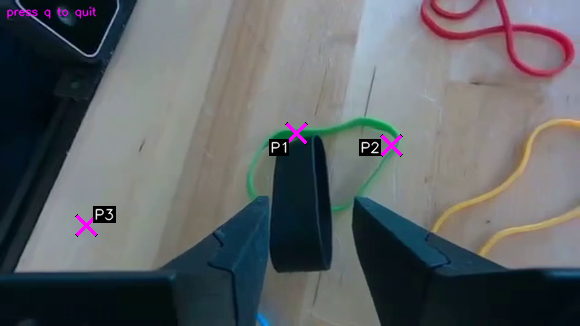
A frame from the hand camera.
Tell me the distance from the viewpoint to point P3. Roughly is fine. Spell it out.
Fourteen centimetres.
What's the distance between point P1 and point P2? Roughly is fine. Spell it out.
Four centimetres.
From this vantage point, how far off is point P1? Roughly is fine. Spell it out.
Fourteen centimetres.
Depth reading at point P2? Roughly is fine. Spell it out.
Thirteen centimetres.
